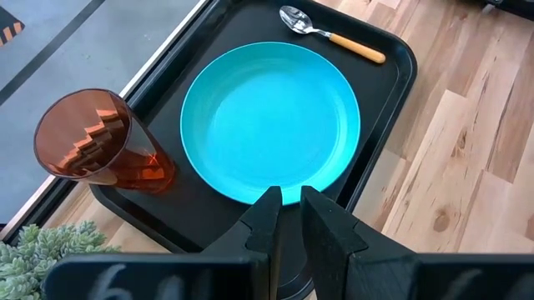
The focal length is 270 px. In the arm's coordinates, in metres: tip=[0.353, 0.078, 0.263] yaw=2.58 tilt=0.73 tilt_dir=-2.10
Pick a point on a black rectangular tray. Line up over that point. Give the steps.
Black rectangular tray: pixel (184, 217)
Spot straight below the gripper: (284, 241)
Error right in the picture ≈ -0.136 m
Error up in the picture ≈ 0.032 m
Picture right, in the arm's axes = (cos(yaw), sin(yaw)) = (cos(2.58), sin(2.58)) = (-0.846, 0.533)
Picture up, in the arm's axes = (-sin(yaw), cos(yaw)) = (-0.533, -0.846)
Move = error right · picture right + error up · picture up = -0.136 · (-0.846, 0.533) + 0.032 · (-0.533, -0.846) = (0.098, -0.100) m
Target = tip + move = (0.353, 0.078) + (0.098, -0.100) = (0.451, -0.022) m
Distance to move = √(0.098² + (-0.100)²) = 0.140 m
Lined up already (within 0.02 m)? 0.140 ≥ 0.02, so no
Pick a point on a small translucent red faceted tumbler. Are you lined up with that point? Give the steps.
Small translucent red faceted tumbler: pixel (97, 148)
Spot straight below the gripper: (284, 241)
Error right in the picture ≈ -0.207 m
Error up in the picture ≈ 0.093 m
Picture right, in the arm's axes = (cos(yaw), sin(yaw)) = (cos(2.58), sin(2.58)) = (-0.846, 0.533)
Picture up, in the arm's axes = (-sin(yaw), cos(yaw)) = (-0.533, -0.846)
Move = error right · picture right + error up · picture up = -0.207 · (-0.846, 0.533) + 0.093 · (-0.533, -0.846) = (0.126, -0.189) m
Target = tip + move = (0.353, 0.078) + (0.126, -0.189) = (0.479, -0.111) m
Distance to move = √(0.126² + (-0.189)²) = 0.227 m
Lined up (within 0.02 m)? 0.227 ≥ 0.02, so no
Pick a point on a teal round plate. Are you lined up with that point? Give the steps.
Teal round plate: pixel (269, 121)
Spot straight below the gripper: (284, 241)
Error right in the picture ≈ -0.018 m
Error up in the picture ≈ 0.174 m
Picture right, in the arm's axes = (cos(yaw), sin(yaw)) = (cos(2.58), sin(2.58)) = (-0.846, 0.533)
Picture up, in the arm's axes = (-sin(yaw), cos(yaw)) = (-0.533, -0.846)
Move = error right · picture right + error up · picture up = -0.018 · (-0.846, 0.533) + 0.174 · (-0.533, -0.846) = (-0.078, -0.157) m
Target = tip + move = (0.353, 0.078) + (-0.078, -0.157) = (0.275, -0.079) m
Distance to move = √((-0.078)² + (-0.157)²) = 0.175 m
Lined up (within 0.02 m)? 0.175 ≥ 0.02, so no
